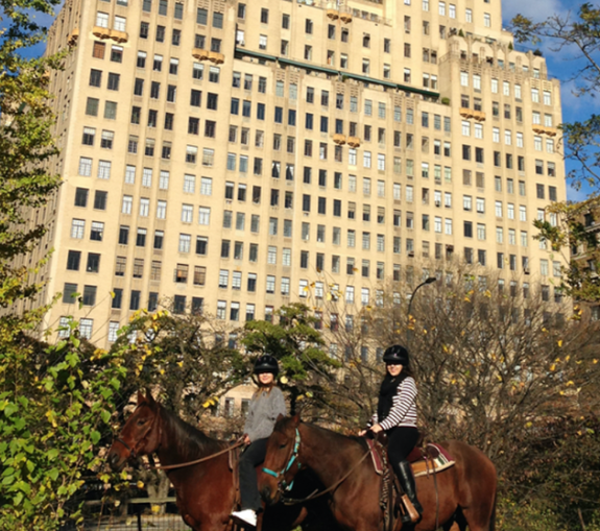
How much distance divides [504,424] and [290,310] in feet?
91.4

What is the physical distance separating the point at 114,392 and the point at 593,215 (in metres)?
15.3

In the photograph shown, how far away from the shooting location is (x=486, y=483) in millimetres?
11608

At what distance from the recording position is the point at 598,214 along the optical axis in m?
21.9

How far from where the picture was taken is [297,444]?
10.0m

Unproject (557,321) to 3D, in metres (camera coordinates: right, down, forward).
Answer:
(11.52, 2.51, 32.89)

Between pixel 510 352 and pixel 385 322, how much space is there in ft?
28.8

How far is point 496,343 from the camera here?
29.9 meters

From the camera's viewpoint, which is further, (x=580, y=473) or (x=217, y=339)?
(x=217, y=339)

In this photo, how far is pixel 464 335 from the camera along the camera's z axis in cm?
2903

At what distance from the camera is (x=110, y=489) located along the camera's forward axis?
14.5m

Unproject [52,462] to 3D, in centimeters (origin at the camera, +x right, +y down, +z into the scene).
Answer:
(-394, 316, 1214)

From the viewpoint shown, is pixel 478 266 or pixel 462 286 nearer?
pixel 462 286

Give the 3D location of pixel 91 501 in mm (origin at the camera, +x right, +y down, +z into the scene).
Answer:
(-3870, 4388, 14047)

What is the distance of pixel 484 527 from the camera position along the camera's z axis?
11.4 metres

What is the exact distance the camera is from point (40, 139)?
2046cm

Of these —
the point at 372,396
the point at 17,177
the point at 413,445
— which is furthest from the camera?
the point at 372,396

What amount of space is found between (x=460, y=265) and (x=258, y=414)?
42475 millimetres

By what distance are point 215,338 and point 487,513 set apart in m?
43.7

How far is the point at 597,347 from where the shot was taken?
114ft

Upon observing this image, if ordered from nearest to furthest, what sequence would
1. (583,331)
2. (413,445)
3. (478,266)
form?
(413,445) < (583,331) < (478,266)

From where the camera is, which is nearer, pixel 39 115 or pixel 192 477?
pixel 192 477

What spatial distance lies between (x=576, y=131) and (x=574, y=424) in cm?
918
